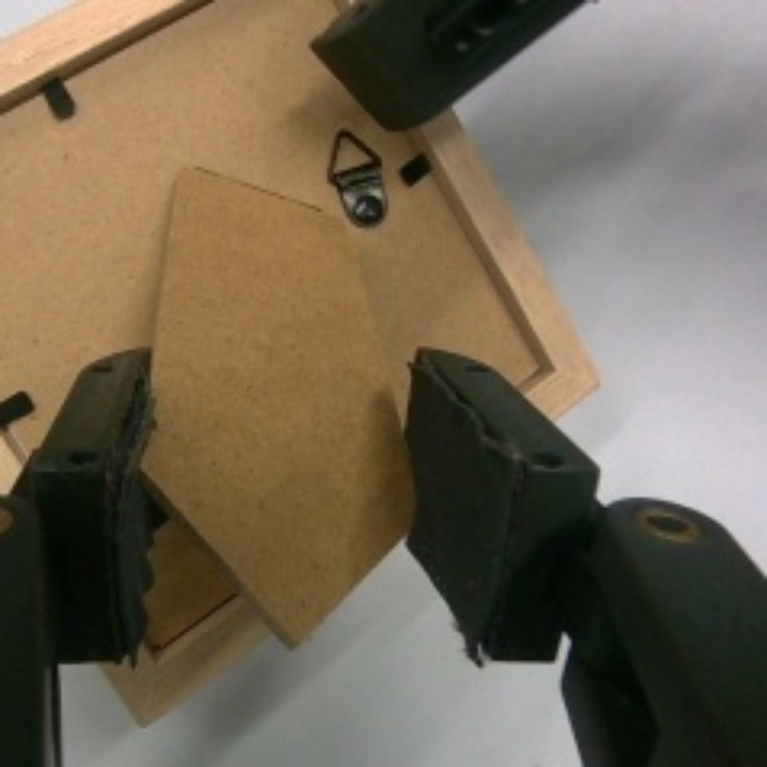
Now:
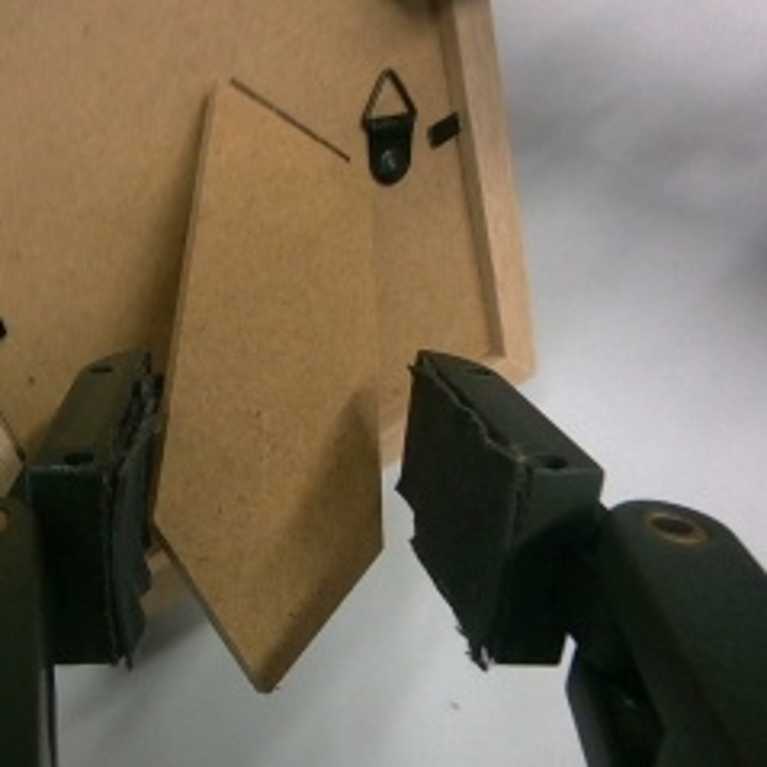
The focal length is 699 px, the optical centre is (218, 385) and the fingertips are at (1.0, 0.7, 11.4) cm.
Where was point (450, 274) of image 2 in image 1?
[466, 299]
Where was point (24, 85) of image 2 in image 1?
[22, 206]
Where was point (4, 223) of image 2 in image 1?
[21, 315]
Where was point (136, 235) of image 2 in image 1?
[135, 309]
